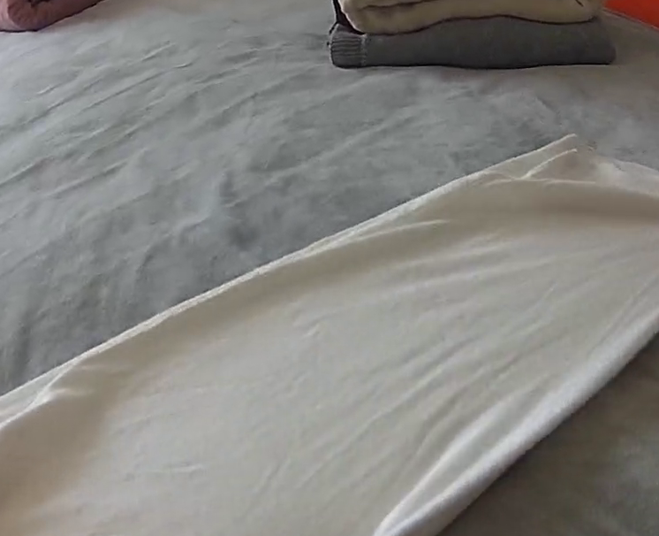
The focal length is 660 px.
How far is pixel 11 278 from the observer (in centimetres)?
29.1

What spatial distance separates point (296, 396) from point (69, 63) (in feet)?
1.78

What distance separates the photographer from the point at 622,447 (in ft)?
0.57

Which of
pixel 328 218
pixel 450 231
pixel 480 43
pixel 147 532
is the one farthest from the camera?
pixel 480 43

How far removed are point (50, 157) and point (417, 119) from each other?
9.27 inches

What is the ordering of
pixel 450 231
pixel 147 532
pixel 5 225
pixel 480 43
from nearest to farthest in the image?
pixel 147 532 → pixel 450 231 → pixel 5 225 → pixel 480 43

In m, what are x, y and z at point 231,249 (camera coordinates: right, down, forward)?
(-0.041, -0.008, 0.276)

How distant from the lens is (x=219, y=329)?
0.760 ft

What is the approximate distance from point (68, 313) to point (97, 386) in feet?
0.19

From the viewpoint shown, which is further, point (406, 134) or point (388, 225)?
point (406, 134)

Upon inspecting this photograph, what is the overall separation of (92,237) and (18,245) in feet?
0.16

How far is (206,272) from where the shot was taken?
0.869 ft

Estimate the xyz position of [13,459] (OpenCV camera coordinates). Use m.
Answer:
(-0.103, 0.057, 0.190)

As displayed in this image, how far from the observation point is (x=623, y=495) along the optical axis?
0.16 metres

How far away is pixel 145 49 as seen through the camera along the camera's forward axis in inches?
23.01

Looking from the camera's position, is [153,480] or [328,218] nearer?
[153,480]

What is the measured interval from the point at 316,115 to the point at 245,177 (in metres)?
0.08

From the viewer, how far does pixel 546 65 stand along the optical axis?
0.44 m

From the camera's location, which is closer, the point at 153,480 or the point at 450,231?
the point at 153,480

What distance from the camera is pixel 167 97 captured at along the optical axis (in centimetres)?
46.2

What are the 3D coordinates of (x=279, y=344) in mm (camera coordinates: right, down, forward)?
(-17, 26, 222)

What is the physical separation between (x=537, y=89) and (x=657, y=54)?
0.465 feet

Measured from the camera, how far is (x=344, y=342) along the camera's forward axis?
8.62 inches
